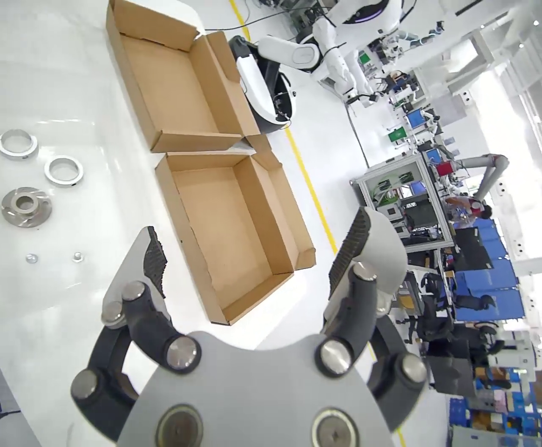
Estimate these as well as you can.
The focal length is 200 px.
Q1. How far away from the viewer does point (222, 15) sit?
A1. 201.6 cm

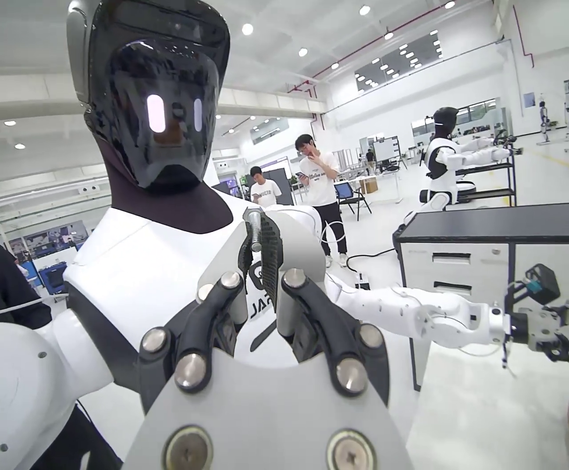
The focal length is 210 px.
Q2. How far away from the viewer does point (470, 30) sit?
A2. 407.9 cm

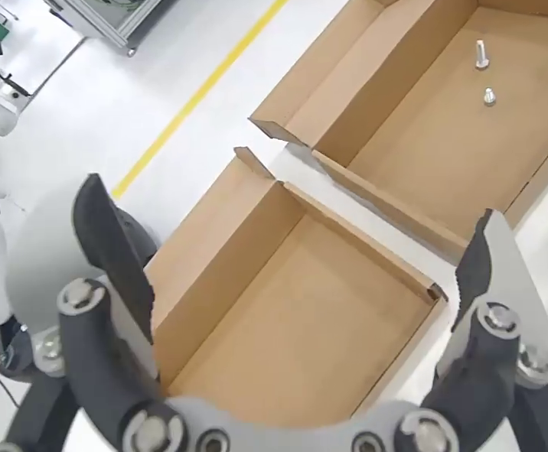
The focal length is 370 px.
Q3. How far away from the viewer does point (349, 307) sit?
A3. 39.6 cm

